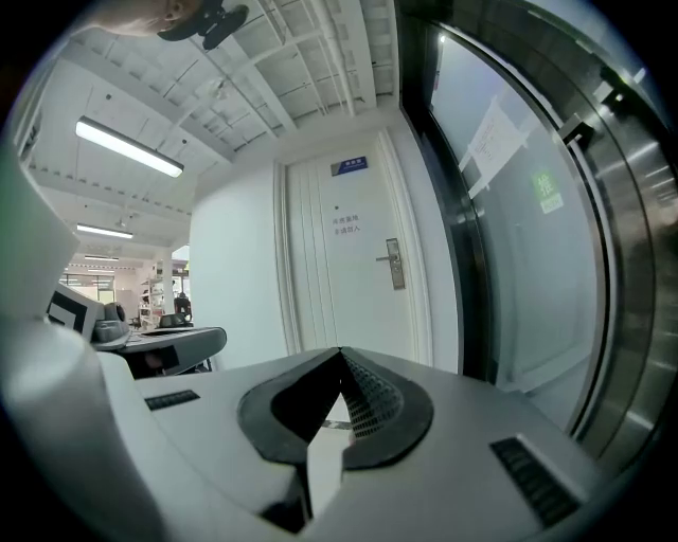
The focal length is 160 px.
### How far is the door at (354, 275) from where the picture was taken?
Depth: 1.082 metres.

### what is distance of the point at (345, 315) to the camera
Close to 1.084 metres.

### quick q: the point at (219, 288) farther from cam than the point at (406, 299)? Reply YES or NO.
YES

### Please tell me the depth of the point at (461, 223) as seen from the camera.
It's 0.823 metres away.

